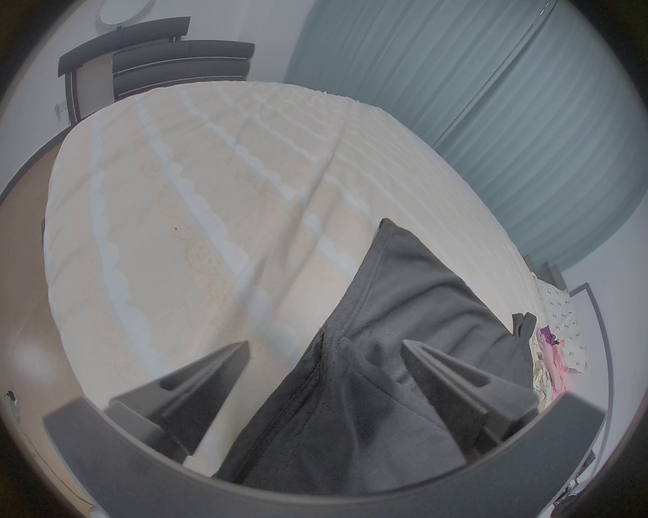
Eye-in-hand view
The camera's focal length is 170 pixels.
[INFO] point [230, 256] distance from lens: 4 inches
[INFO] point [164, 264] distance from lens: 4 inches
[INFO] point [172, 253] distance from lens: 4 inches
